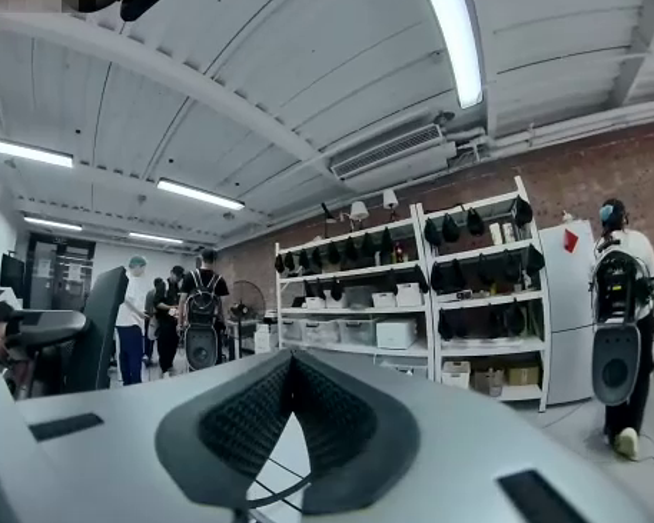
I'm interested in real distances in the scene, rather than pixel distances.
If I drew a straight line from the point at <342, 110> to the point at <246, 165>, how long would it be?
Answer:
151.7 cm
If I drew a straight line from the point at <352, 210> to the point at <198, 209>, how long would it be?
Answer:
318.4 cm
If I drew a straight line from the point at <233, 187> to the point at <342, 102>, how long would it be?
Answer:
228.7 cm
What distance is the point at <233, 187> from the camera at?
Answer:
329.9 cm
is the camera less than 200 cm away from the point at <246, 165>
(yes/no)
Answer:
no
